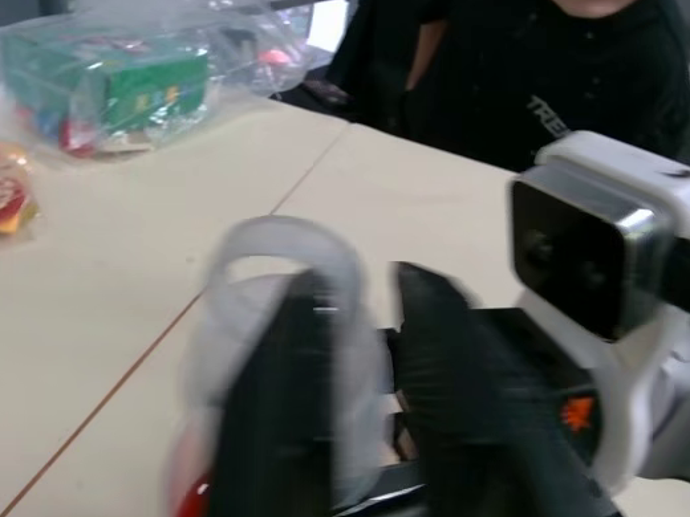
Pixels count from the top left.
Input: Which is nearer in depth, the spot at <369, 31> or the spot at <216, 69>?
(1) the spot at <369, 31> (2) the spot at <216, 69>
Output: 2
Input: Give the depth of the spot at <195, 13> relative to the camera.
(1) 0.602 meters (2) 0.333 meters
Output: 1
Input: Report the depth value at the spot at <419, 49>.
(1) 0.418 meters (2) 0.277 meters (3) 0.952 meters (4) 0.631 meters
Output: 3
Input: Is the spot at <526, 188> less than 0.2 meters out from the lens?
(1) Yes (2) No
Output: 1
Input: between the spot at <645, 41> and the spot at <94, 37> which is further from camera
(1) the spot at <645, 41> (2) the spot at <94, 37>
Output: 1
Input: what's the real distance the spot at <419, 49> to the spot at <216, 69>
(1) 0.479 meters (2) 1.031 meters
Output: 1
